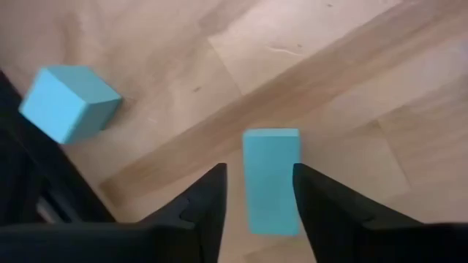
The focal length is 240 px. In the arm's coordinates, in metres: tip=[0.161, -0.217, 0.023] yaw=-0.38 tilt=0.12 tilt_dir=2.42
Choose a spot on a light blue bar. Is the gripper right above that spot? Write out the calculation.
Light blue bar: at (270, 179)
Where the gripper would land: (258, 160)
Error right in the image ≈ 0.006 m
Error up in the image ≈ -0.010 m
Image right, in the arm's axes = (cos(yaw), sin(yaw)) = (cos(-0.38), sin(-0.38)) = (0.929, -0.371)
Image up, in the arm's axes = (-sin(yaw), cos(yaw)) = (0.371, 0.929)
Move = error right · image right + error up · image up = 0.006 · (0.929, -0.371) + (-0.010) · (0.371, 0.929) = (0.002, -0.012) m
Target = tip + move = (0.161, -0.217) + (0.002, -0.012) = (0.163, -0.229) m
Length of the move = √(0.002² + (-0.012)²) = 0.012 m
Lined up (within 0.02 m)? 0.012 < 0.02, so yes
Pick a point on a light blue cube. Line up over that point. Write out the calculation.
Light blue cube: at (69, 102)
Where the gripper would land: (258, 160)
Error right in the image ≈ -0.094 m
Error up in the image ≈ 0.031 m
Image right, in the arm's axes = (cos(yaw), sin(yaw)) = (cos(-0.38), sin(-0.38)) = (0.929, -0.371)
Image up, in the arm's axes = (-sin(yaw), cos(yaw)) = (0.371, 0.929)
Move = error right · image right + error up · image up = -0.094 · (0.929, -0.371) + 0.031 · (0.371, 0.929) = (-0.076, 0.064) m
Target = tip + move = (0.161, -0.217) + (-0.076, 0.064) = (0.085, -0.153) m
Length of the move = √((-0.076)² + 0.064²) = 0.099 m
Lined up before moving (within 0.02 m)? 0.099 ≥ 0.02, so no
